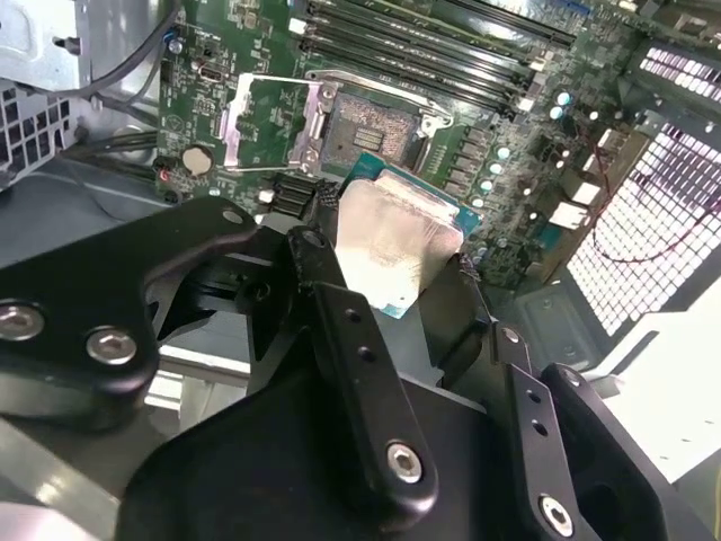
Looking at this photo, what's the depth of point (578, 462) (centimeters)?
9.8 centimeters
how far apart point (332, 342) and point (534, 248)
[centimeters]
31.8 centimeters
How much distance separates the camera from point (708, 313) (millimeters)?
207 millimeters
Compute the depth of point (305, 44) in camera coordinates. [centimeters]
26.9 centimeters
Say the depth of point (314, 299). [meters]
0.089 meters
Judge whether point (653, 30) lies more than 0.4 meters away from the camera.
no
